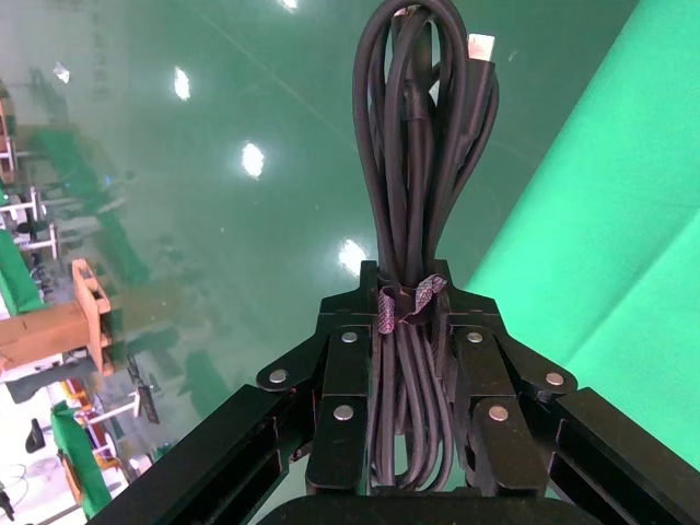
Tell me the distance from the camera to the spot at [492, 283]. 45.3 cm
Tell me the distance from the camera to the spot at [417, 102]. 13.5 cm
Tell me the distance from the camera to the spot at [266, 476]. 10.0 cm
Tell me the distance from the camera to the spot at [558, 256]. 39.9 cm
